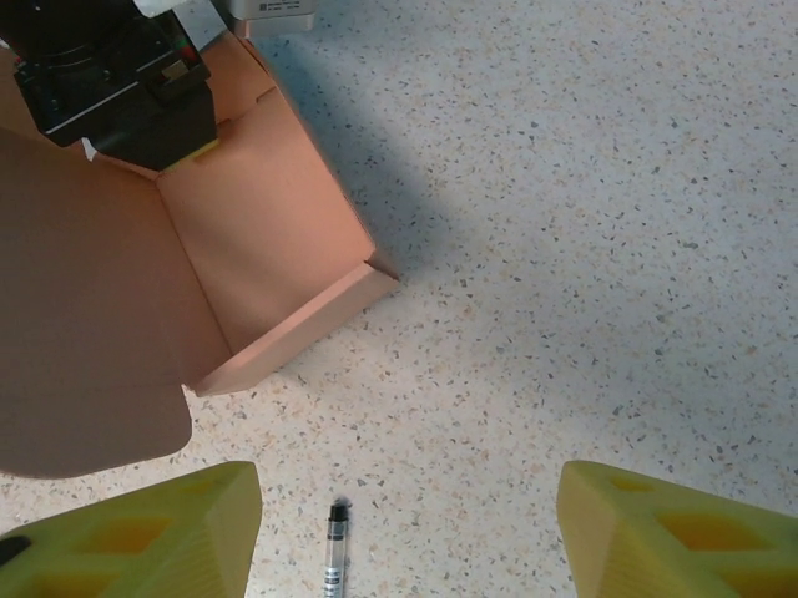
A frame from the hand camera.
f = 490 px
right or left: gripper position relative to the pen at (339, 513) in the photo?
Answer: right
How should the gripper move laterally to back off from the box at (195, 274): to the right or to the left?
Answer: right
If the robot picked up the pen at (339, 513) and carried it over to the box at (195, 274), would it move up or down in the image?
Answer: up
